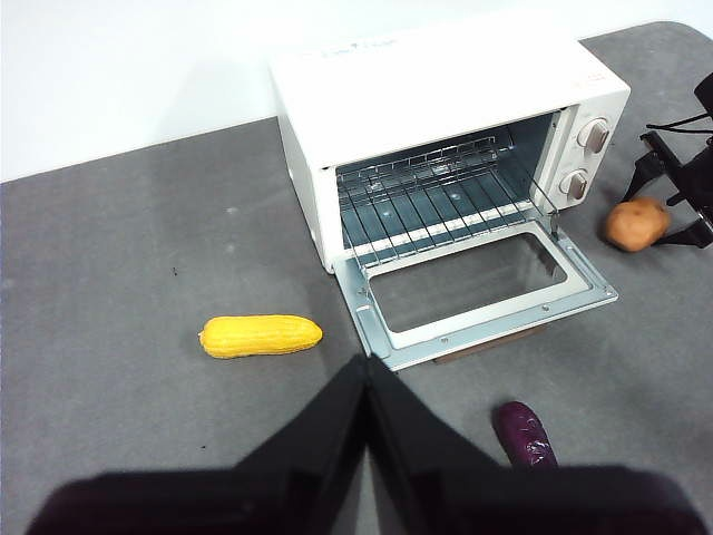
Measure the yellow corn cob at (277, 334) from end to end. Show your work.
Physical size ≈ 13.7 cm
Edge pixels: (198, 338), (321, 333)
Size in pixels = √((321 − 198)² + (338 − 333)²) = 123 px
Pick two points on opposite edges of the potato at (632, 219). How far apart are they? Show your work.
Physical size ≈ 6.4 cm
Edge pixels: (622, 203), (650, 245)
Size in pixels = √((650 − 622)² + (245 − 203)²) = 50 px
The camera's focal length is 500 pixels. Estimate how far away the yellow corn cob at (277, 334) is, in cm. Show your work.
Distance = focal length × physical size ÷ size in pixels = 500 × 13.7 ÷ 123 = 55.7 cm
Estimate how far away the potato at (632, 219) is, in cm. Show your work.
Distance = focal length × physical size ÷ size in pixels = 500 × 6.4 ÷ 50 = 64.0 cm
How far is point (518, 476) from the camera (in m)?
0.056
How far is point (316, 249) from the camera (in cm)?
69.1
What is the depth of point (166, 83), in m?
0.773
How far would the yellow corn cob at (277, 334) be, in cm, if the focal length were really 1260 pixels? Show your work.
Distance = focal length × physical size ÷ size in pixels = 1260 × 13.7 ÷ 123 = 140.3 cm
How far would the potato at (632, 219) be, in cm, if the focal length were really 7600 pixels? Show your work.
Distance = focal length × physical size ÷ size in pixels = 7600 × 6.4 ÷ 50 = 972.8 cm
